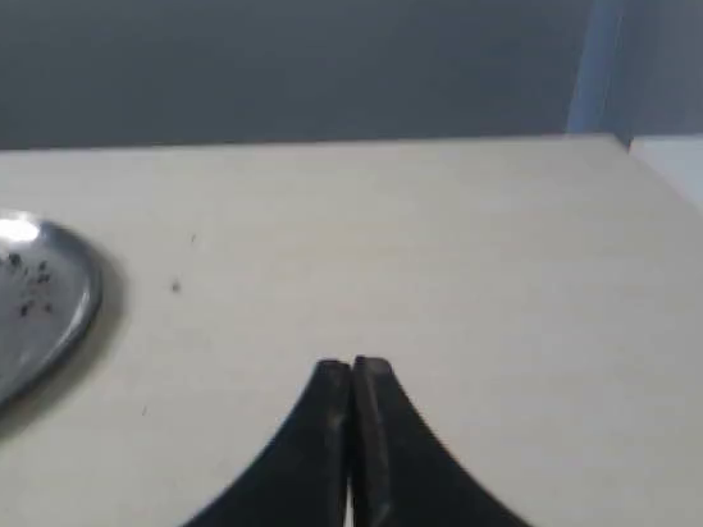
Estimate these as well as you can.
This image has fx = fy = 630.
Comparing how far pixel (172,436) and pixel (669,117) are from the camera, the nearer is pixel (172,436).
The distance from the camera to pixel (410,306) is 435 millimeters.
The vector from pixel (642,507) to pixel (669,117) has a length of 624 millimeters.
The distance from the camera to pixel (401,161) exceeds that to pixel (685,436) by 281 millimeters.
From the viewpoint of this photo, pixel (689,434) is 344 millimeters away.
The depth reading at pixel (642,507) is 309 millimeters.
